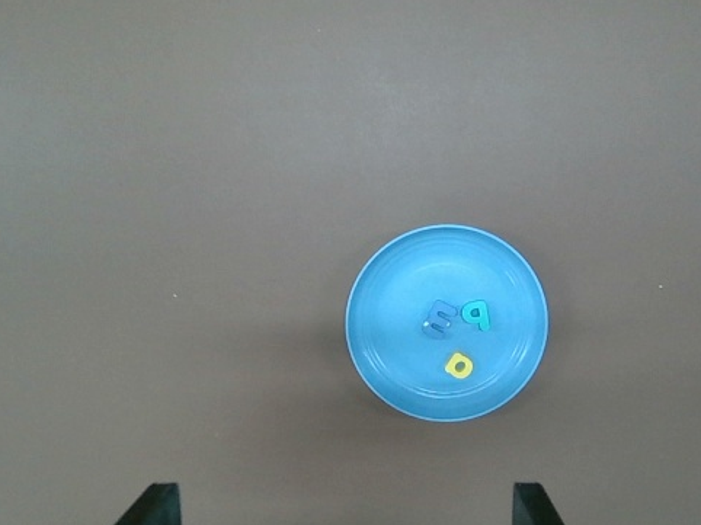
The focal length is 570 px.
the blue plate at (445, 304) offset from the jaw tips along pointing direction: 40.4 centimetres
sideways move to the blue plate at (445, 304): right by 7.1 centimetres
